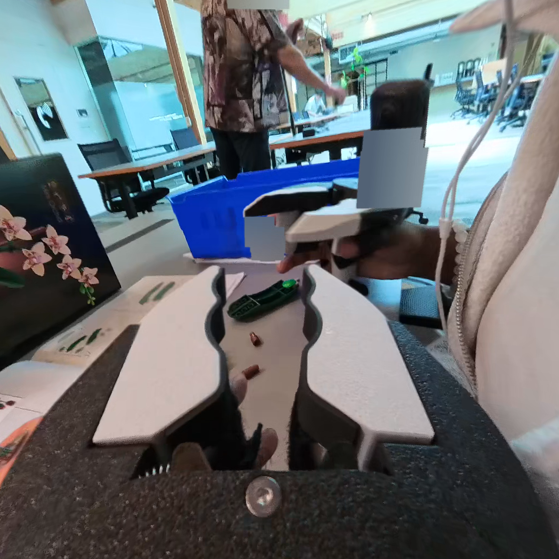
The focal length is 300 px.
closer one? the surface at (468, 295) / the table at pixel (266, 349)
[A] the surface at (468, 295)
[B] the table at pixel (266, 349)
A
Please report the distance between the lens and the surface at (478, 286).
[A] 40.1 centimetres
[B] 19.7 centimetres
B
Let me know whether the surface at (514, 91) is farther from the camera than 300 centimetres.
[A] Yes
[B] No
A
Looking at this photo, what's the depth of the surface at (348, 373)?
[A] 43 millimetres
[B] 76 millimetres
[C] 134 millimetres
B
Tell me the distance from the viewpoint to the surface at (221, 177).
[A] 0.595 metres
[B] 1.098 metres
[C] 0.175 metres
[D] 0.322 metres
A
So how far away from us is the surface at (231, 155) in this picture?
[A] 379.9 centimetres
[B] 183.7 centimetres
B
